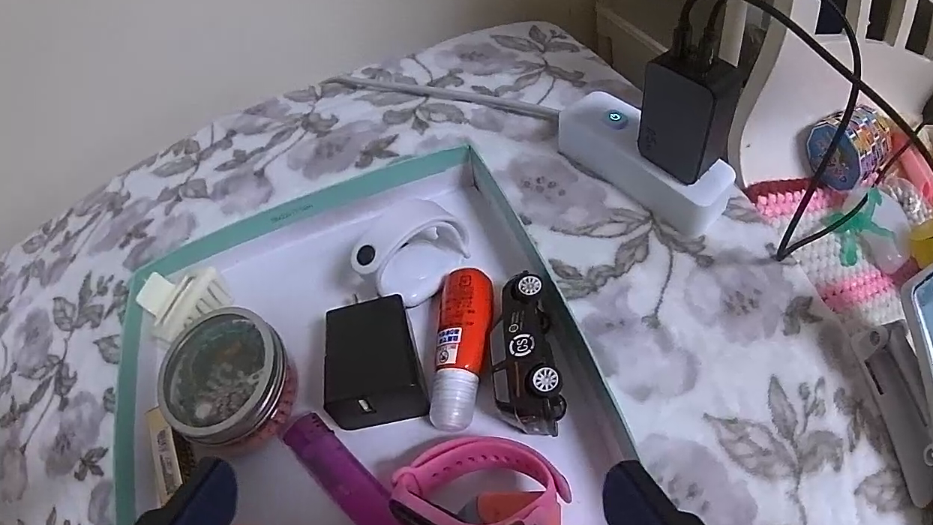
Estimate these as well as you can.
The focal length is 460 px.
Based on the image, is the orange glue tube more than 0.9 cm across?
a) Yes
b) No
a
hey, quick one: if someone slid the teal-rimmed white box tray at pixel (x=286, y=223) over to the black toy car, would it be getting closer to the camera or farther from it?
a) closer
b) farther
a
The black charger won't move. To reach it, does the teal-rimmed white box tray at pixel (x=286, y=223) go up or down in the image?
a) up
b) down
b
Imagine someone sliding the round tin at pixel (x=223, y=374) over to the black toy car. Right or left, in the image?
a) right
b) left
a
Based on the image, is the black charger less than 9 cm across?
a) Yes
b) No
a
